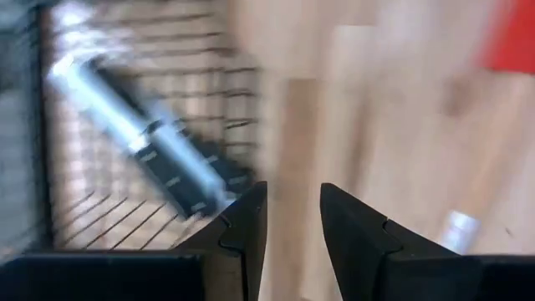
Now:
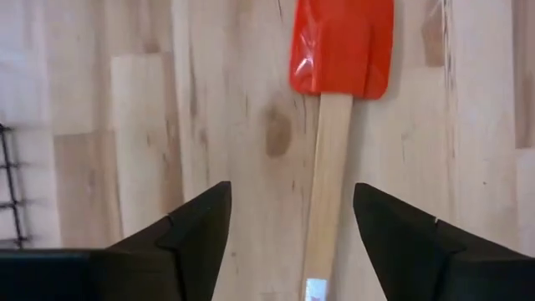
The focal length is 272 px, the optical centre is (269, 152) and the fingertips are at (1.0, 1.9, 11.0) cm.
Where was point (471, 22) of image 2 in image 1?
out of view
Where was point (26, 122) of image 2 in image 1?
[269, 66]
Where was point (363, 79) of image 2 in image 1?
out of view
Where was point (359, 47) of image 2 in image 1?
out of view
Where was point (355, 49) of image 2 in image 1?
out of view
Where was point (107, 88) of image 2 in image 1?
[328, 48]
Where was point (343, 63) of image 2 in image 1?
out of view
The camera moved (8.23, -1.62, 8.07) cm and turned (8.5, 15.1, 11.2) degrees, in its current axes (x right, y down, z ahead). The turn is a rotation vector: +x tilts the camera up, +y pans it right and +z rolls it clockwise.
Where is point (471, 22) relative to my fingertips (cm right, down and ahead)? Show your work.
In image 1: out of view, so can't triangulate
Depth by eye: about 17.3 cm
Right of the camera: about 13.1 cm
Down from the camera: about -8.5 cm
From the fingertips = (right, down, depth) - fingertips = (13.1, -8.5, 17.3) - (1.0, 1.9, 11.0) = (12.1, -10.4, 6.3) cm
Is that point where the fingertips would close? no
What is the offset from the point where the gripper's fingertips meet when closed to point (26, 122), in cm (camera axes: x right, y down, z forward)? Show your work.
In image 1: (269, 66)
Lens distortion: small
Corrected for the turn = (269, 66) rotated by (-8.5, -15.1, -11.2) degrees = (184, 115)
Disparity in x = 184 - 26 = 158 px
Pixels from centre = 184 - 269 = -85 px
Depth = (focal length * move right - pixels from centre * move ahead) / disparity = (272 * 8.23 - (-85) * 8.07) / 158 = (2238.56 - (-685.95)) / 158 = 2924.51 / 158 = 18.5 cm
Right of the camera: about -16.8 cm
Down from the camera: about -2.1 cm
From the fingertips = (right, down, depth) - fingertips = (-16.8, -2.1, 18.5) - (1.0, 1.9, 11.0) = (-17.8, -4.0, 7.5) cm
Is that point where the fingertips would close? no
